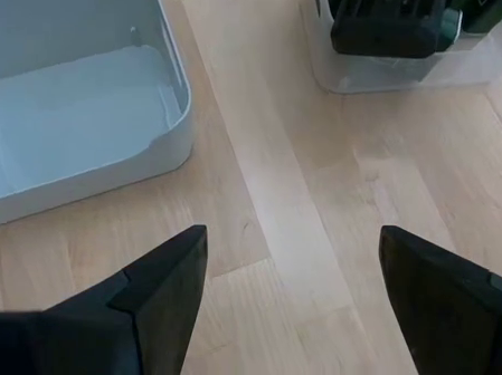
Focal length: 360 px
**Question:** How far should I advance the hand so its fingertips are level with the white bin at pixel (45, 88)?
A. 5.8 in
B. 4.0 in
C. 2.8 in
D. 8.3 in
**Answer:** D

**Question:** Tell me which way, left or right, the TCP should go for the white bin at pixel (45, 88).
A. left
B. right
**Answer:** A

